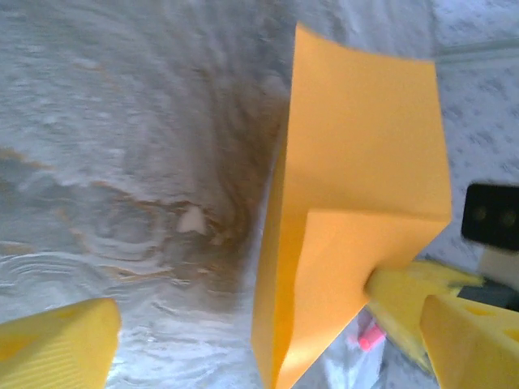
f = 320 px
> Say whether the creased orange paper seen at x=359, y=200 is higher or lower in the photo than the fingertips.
Higher.
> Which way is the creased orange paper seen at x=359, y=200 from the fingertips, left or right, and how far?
Right 4.7 cm.
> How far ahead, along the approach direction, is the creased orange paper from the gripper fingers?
~7.6 cm.
